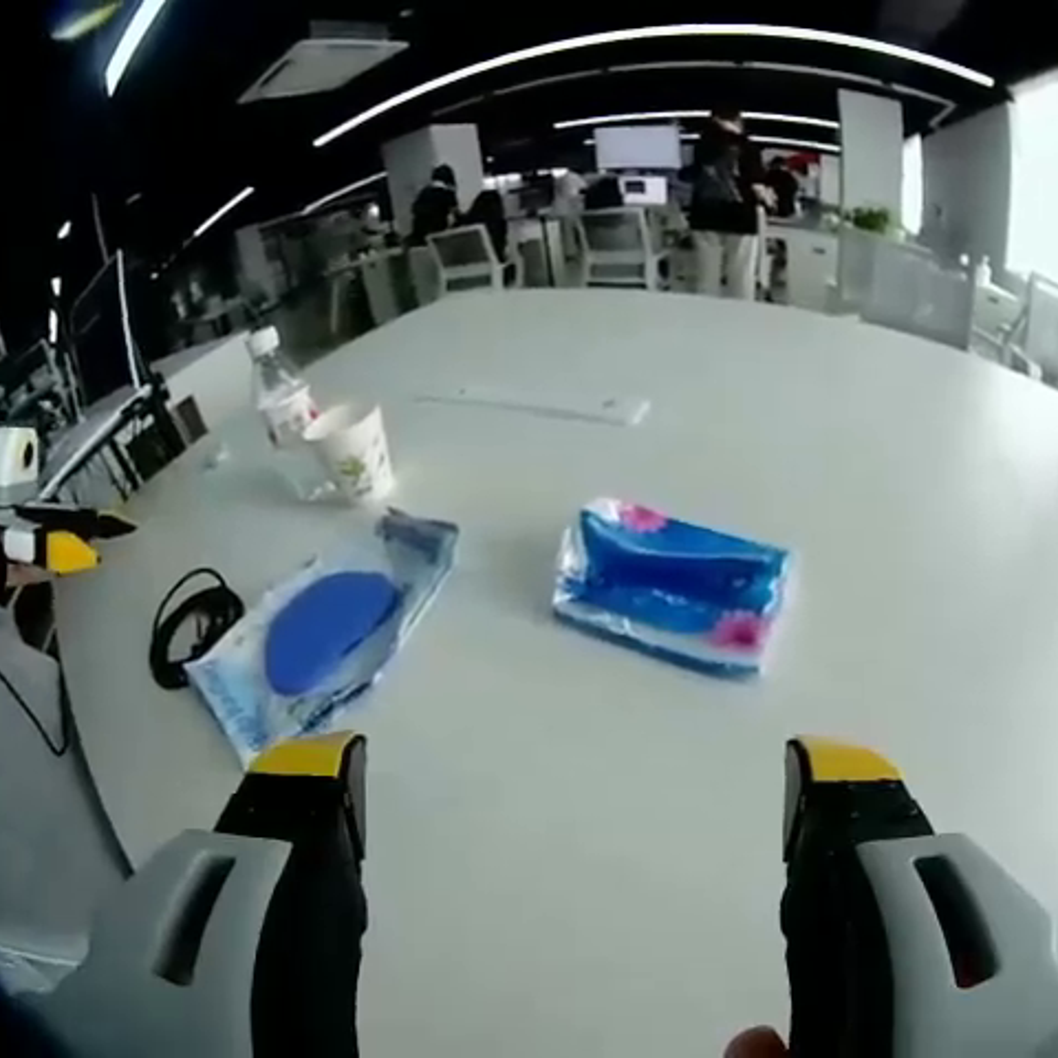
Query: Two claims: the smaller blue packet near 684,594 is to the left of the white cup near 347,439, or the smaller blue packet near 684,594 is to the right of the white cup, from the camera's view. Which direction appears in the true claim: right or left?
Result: right
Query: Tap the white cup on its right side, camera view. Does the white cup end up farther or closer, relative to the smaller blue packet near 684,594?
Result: farther
